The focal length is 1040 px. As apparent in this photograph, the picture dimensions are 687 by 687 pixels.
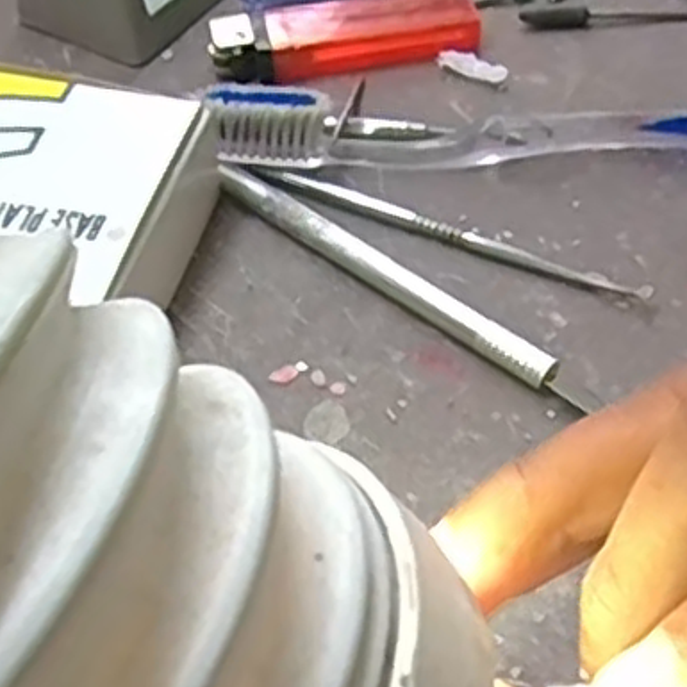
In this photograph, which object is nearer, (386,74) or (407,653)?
(407,653)

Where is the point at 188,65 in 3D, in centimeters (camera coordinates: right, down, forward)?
(-4.8, -8.5, 32.0)

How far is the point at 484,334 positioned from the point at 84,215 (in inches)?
3.78

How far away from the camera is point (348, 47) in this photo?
1.031 feet

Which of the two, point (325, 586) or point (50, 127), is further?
point (50, 127)

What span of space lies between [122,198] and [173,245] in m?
0.032

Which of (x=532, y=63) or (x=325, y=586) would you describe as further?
(x=532, y=63)

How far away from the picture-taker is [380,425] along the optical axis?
23.6 cm

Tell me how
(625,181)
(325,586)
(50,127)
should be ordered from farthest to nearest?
(625,181) → (50,127) → (325,586)

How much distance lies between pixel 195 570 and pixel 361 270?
188mm

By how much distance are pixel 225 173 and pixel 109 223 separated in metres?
0.055

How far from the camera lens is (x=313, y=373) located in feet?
0.800

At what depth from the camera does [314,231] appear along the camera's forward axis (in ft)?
0.870

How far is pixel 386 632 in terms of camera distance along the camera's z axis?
87 mm

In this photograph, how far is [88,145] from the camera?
251mm

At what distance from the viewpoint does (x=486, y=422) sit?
0.236 meters

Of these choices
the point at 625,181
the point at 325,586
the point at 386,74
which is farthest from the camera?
the point at 386,74

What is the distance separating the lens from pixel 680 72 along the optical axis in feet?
1.035

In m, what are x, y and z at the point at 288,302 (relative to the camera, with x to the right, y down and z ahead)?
(-0.014, -0.010, 0.259)

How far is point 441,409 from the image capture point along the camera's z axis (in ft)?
0.782

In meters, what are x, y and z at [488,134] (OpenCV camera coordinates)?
(0.039, -0.057, 0.288)

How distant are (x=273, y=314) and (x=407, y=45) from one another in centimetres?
10.7

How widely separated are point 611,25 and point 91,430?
11.46 inches
